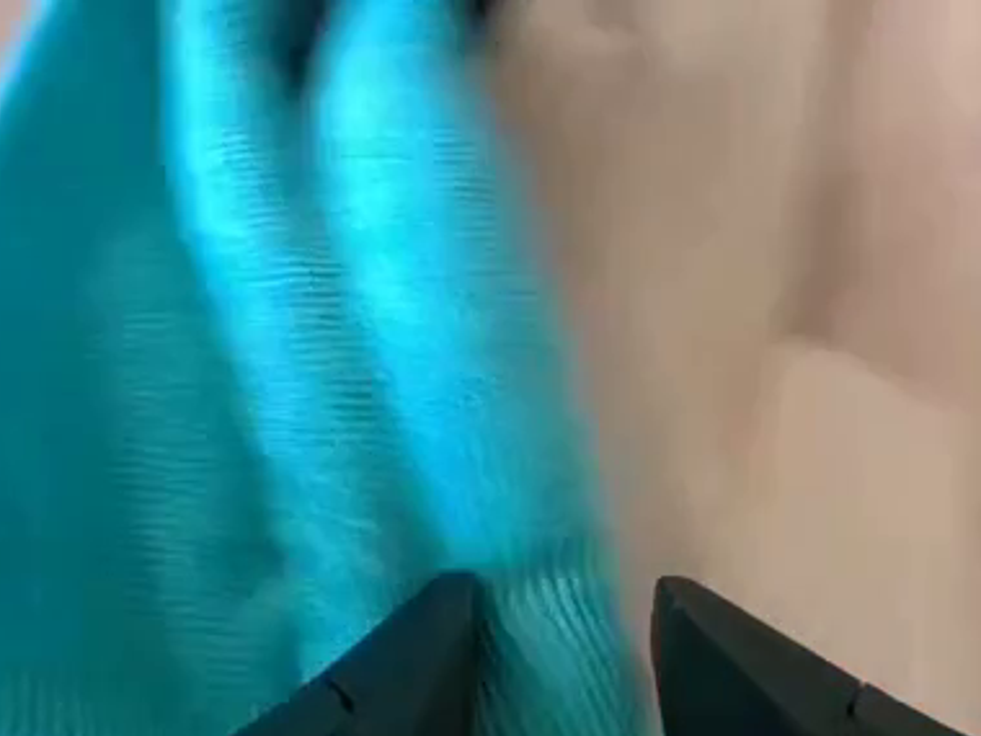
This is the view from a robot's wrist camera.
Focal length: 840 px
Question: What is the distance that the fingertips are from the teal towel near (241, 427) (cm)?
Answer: The separation between the fingertips and the teal towel near (241, 427) measures 5.6 cm.

